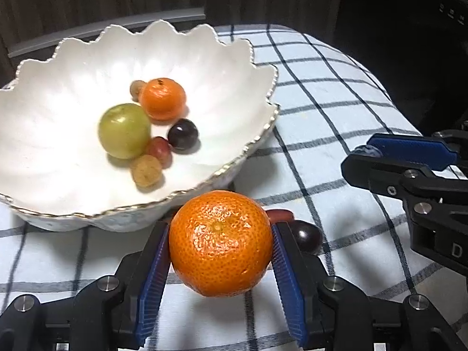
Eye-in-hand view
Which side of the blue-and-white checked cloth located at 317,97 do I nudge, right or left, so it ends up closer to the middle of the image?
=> Right.
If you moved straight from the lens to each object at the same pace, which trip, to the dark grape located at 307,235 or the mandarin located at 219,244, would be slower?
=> The dark grape.
